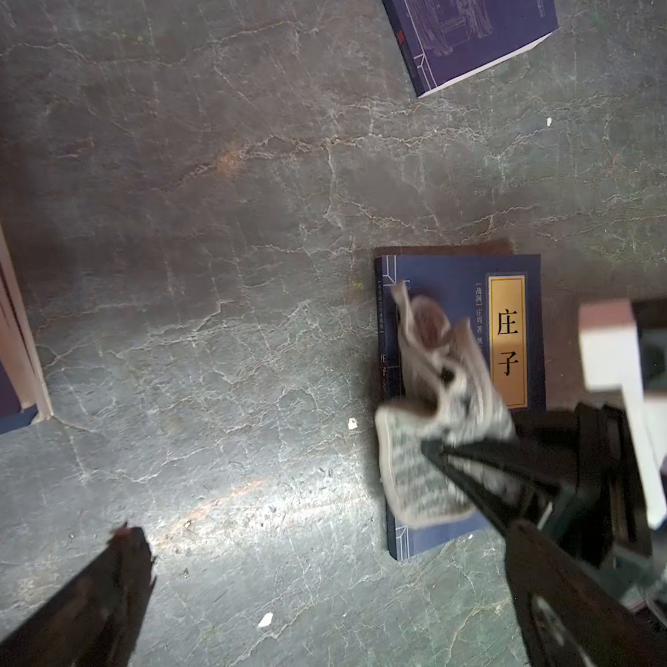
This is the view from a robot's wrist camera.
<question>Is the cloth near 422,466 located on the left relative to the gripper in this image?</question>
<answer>No</answer>
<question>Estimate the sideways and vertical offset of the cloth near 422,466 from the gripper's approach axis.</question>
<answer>Right by 2.3 in, down by 3.5 in</answer>
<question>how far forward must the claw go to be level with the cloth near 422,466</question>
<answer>4.4 in</answer>
